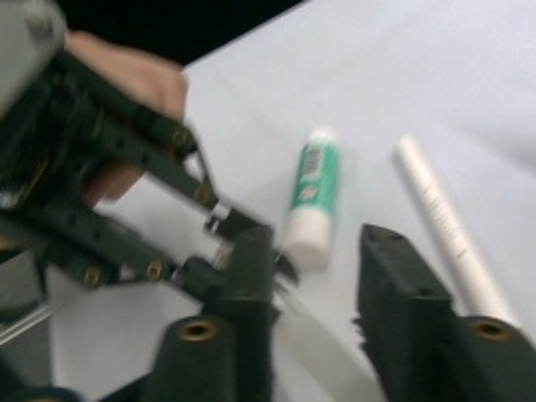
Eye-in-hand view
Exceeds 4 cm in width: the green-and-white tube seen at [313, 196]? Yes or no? no
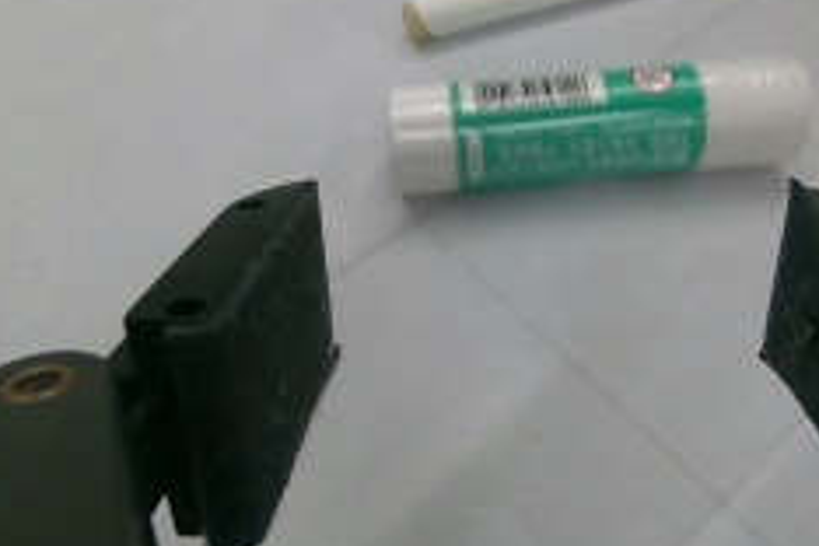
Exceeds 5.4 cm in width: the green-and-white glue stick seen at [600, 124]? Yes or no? no
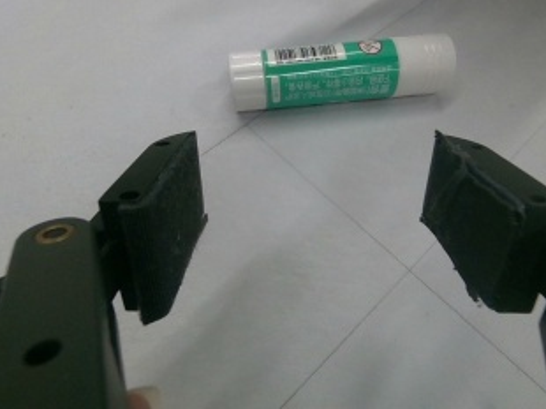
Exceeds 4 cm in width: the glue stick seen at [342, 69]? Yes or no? no
